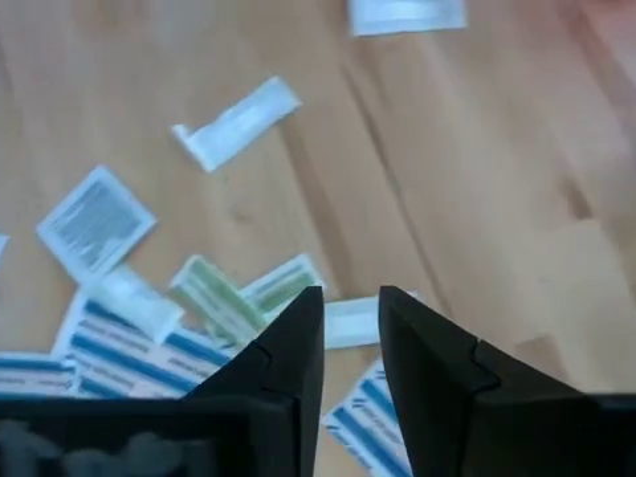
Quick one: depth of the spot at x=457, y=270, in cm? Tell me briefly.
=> Depth: 21.1 centimetres.
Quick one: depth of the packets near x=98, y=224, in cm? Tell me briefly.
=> Depth: 22.3 centimetres.
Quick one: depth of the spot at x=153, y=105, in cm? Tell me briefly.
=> Depth: 23.3 centimetres.
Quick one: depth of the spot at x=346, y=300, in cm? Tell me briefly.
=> Depth: 21.2 centimetres.
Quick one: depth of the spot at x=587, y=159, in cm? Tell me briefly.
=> Depth: 21.5 centimetres.
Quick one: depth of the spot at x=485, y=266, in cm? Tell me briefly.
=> Depth: 21.0 centimetres.
